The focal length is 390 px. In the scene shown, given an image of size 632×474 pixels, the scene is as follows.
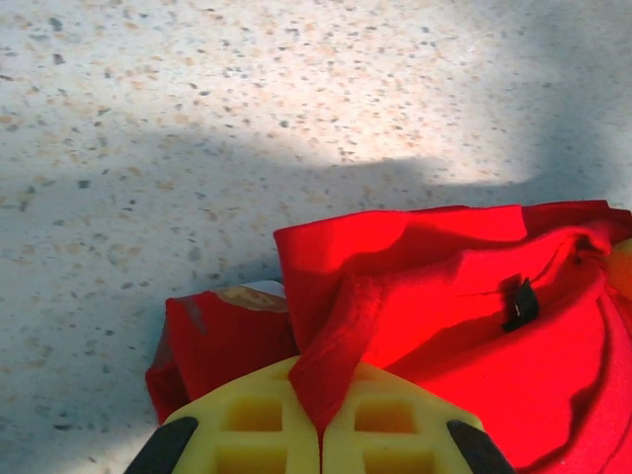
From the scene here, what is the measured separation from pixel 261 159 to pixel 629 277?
168 millimetres

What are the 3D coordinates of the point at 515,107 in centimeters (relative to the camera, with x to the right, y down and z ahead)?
(12.1, -7.8, 23.1)

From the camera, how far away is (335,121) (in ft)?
0.537

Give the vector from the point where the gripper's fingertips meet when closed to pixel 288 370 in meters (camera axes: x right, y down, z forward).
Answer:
(-0.007, -0.006, -0.011)

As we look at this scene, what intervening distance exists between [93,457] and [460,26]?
0.852 ft

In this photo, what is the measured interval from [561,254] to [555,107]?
14.6 cm

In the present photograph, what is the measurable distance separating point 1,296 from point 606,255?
0.744ft

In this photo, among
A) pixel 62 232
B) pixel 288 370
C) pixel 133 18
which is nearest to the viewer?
pixel 288 370

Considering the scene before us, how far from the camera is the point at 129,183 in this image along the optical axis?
121 millimetres

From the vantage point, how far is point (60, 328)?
106 mm

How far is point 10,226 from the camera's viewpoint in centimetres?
10.4

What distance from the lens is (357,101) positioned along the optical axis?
17.2 centimetres

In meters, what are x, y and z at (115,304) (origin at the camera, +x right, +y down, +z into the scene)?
(-0.059, 0.020, 0.113)

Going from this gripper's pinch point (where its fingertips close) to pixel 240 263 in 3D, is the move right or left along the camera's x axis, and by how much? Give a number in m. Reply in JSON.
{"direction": "left", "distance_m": 0.027}

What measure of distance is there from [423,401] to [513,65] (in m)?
0.241

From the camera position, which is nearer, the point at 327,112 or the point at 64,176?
the point at 64,176

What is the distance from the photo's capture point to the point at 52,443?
0.100 metres

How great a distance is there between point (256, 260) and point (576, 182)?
0.225 meters

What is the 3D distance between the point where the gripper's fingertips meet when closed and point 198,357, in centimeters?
3.7

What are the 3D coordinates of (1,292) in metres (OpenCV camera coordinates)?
(-0.084, 0.015, 0.101)

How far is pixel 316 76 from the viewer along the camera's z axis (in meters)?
0.164

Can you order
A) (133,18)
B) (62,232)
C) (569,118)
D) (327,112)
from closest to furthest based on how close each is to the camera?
1. (62,232)
2. (133,18)
3. (327,112)
4. (569,118)

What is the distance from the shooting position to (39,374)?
0.333 ft

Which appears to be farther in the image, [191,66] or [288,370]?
[191,66]

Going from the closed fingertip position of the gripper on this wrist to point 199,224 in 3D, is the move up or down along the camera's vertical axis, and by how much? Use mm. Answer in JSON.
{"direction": "up", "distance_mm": 38}

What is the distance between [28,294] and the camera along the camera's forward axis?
0.340 ft

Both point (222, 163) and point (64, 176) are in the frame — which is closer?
point (64, 176)
